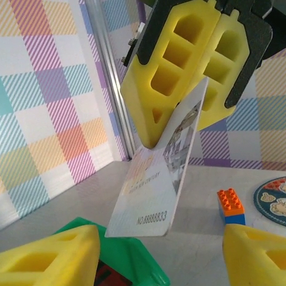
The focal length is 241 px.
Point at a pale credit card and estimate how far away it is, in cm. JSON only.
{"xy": [161, 184], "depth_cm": 7.7}
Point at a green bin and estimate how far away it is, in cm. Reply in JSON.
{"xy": [144, 269], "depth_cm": 31.1}
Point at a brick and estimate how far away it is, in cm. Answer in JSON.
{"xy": [231, 205], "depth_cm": 39.2}
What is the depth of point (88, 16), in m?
0.772
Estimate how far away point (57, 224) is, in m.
0.534
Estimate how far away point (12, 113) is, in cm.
59.4
